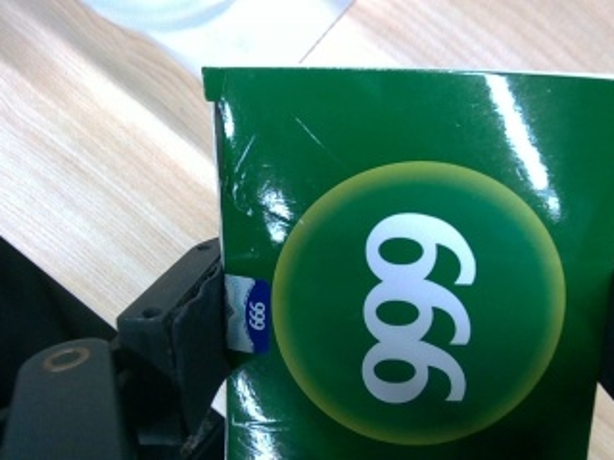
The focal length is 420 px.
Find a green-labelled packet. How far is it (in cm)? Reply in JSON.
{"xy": [421, 184], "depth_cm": 7.6}
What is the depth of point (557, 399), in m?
0.08
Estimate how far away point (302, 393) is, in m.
0.08
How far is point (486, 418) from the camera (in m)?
0.08
